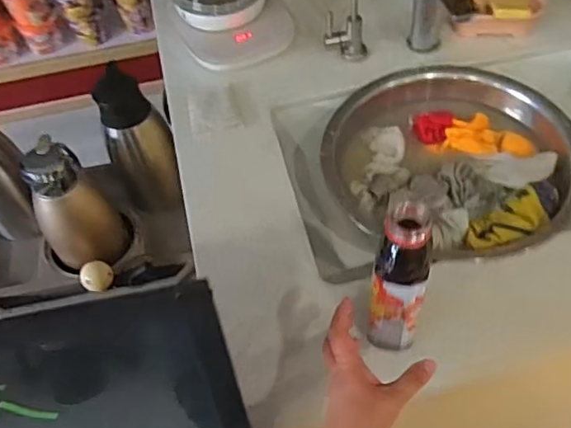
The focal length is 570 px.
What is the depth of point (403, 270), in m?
0.534
